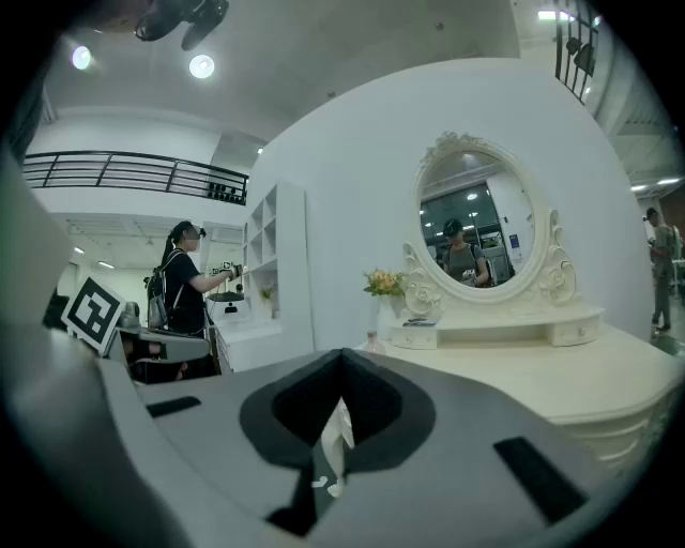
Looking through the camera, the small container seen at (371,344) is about 459 mm away.
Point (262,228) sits 1261 mm from the camera.
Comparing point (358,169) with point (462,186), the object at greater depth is point (358,169).
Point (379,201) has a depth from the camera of 792 mm.
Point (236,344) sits 779 mm from the camera.
